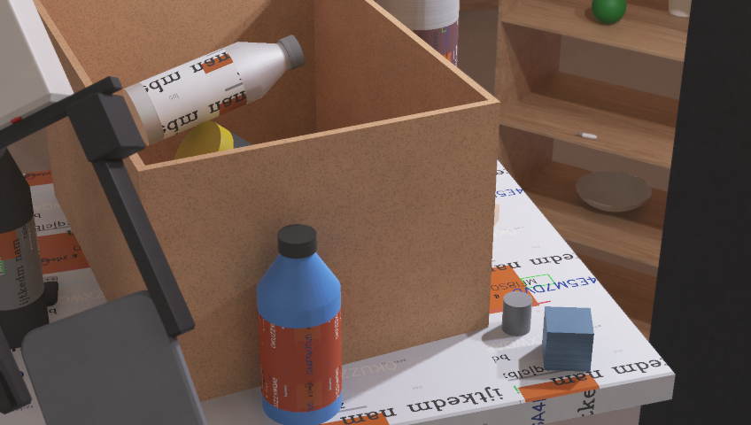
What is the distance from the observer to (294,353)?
1.031 meters

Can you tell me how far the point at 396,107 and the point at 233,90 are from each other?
167 mm

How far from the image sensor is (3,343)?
0.621 metres

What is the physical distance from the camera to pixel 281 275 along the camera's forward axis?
3.334 ft

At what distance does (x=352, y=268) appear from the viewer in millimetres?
1096

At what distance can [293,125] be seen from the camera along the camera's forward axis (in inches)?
58.02

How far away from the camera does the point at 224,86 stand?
1.180 metres

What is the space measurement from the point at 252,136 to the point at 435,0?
0.825 feet

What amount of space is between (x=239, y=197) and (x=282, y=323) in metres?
0.101

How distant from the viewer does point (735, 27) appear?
4.959 ft

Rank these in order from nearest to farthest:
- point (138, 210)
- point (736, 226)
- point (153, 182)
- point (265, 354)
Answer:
point (138, 210), point (153, 182), point (265, 354), point (736, 226)

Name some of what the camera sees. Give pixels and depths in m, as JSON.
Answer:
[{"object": "block", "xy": [568, 338], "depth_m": 1.117}, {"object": "cylinder", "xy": [516, 313], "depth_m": 1.166}]

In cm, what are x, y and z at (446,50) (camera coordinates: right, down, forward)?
(7.5, -17.1, 141.5)

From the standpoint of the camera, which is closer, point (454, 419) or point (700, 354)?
point (454, 419)

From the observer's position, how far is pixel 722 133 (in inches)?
61.92

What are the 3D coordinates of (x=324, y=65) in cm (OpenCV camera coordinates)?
(-5.4, -15.7, 142.3)

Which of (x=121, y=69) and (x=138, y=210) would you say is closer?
(x=138, y=210)

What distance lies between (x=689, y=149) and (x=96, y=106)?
1186 millimetres
